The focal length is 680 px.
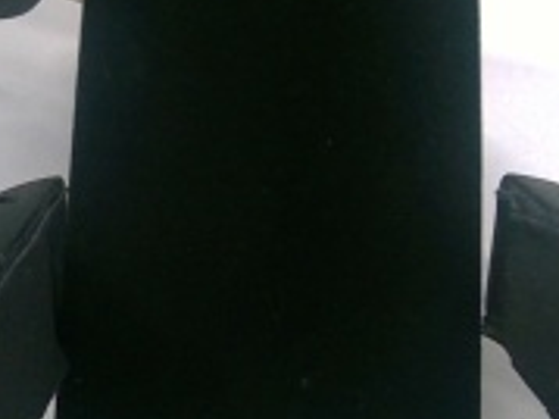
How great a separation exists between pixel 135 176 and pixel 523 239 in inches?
1.96

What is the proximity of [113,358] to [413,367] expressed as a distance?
3.9 cm

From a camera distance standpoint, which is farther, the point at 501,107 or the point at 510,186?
the point at 501,107

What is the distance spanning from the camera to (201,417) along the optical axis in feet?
0.29

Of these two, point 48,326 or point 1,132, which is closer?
point 48,326

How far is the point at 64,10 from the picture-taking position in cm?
17.5

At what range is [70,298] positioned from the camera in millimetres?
87

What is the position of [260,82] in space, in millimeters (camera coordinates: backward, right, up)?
(-89, -3, 17)

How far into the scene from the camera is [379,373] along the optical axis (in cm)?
9.0

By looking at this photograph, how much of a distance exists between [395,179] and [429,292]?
1.5 centimetres

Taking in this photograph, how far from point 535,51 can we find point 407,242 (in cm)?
11.1

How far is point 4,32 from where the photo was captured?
0.17m

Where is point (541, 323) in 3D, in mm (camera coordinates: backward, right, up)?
(-86, 32, -14)

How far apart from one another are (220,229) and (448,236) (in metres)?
0.03

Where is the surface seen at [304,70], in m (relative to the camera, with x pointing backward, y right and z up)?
(-0.090, 0.003, 0.018)

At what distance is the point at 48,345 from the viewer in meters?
0.08

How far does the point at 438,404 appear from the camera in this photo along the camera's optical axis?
91 mm

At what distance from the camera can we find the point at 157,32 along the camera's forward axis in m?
0.09

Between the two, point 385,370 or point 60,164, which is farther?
point 60,164

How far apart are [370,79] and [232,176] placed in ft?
0.07

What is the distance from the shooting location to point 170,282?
8.7 centimetres
